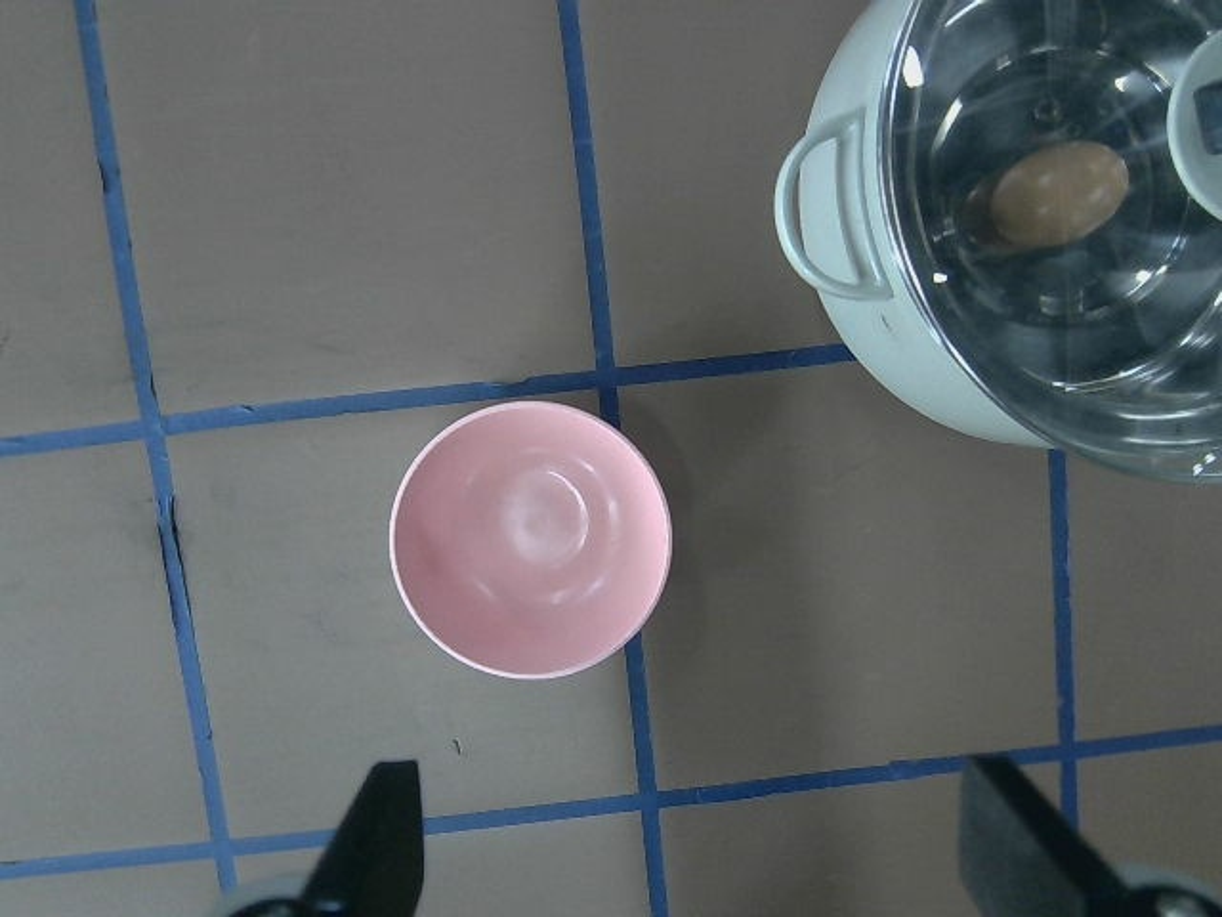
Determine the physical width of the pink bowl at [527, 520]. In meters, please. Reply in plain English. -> The span of the pink bowl at [527, 520] from edge to edge is 0.133m.
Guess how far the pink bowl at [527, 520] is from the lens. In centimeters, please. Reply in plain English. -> From the lens, the pink bowl at [527, 520] is about 46.3cm away.
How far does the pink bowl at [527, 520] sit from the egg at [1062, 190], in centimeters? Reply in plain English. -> From the egg at [1062, 190] to the pink bowl at [527, 520] it is 29.6cm.
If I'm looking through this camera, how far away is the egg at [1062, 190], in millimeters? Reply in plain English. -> In this image, the depth of the egg at [1062, 190] is roughly 389mm.
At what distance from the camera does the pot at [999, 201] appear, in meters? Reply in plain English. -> The camera is separated from the pot at [999, 201] by 0.407m.
